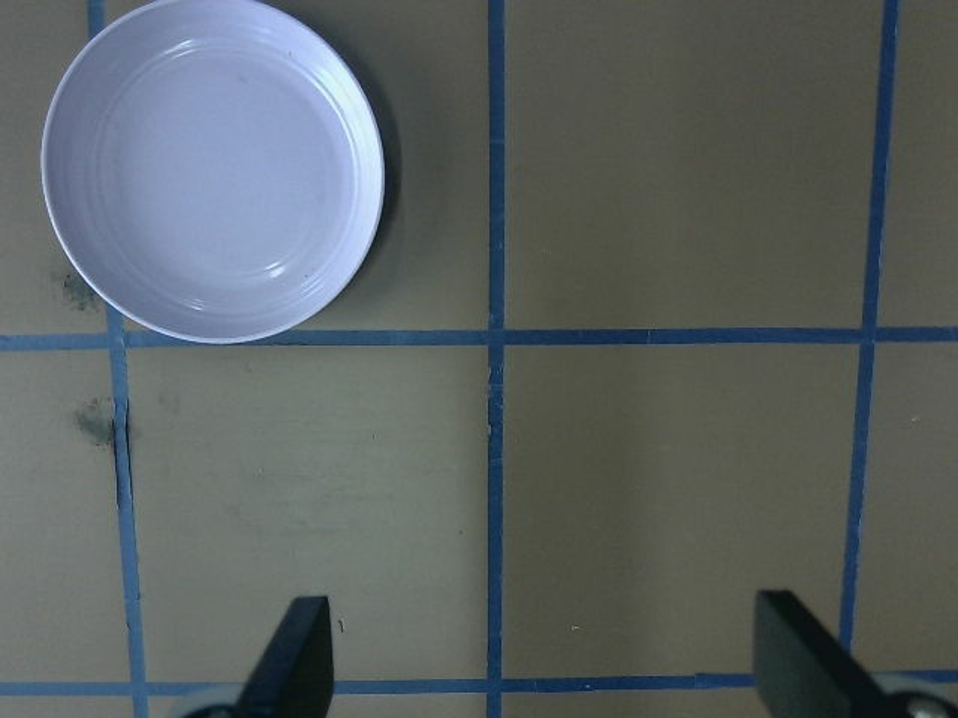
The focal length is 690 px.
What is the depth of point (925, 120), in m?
0.428
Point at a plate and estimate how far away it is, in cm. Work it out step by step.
Location: (211, 156)
Edge pixels: (42, 171), (382, 171)
Span in pixels = 382 - 42 = 340 px
Real span ≈ 19.6 cm
Distance from the camera = focal length · real span / span in pixels = 690 · 19.6 / 340 = 39.8 cm
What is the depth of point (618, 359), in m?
0.444
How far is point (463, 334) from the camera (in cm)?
44.0
